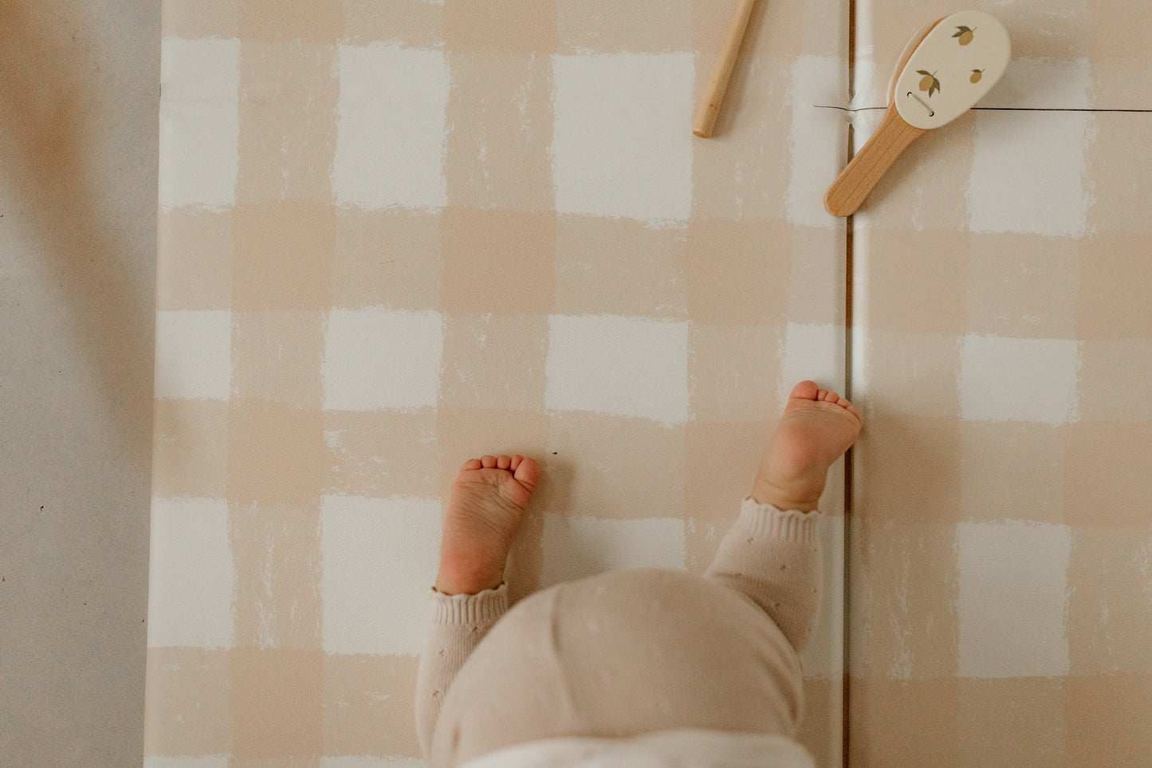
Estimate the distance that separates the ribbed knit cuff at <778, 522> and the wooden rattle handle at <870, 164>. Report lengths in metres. My estimate is 0.249 metres.
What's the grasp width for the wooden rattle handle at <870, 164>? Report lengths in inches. About 0.9 inches, judging by the image.
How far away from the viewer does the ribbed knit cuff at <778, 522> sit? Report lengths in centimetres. Somewhere near 51.6 centimetres.
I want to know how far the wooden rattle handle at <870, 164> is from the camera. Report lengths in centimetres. The depth is 52.5 centimetres.
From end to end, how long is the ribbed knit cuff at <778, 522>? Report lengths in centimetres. around 5.2 centimetres
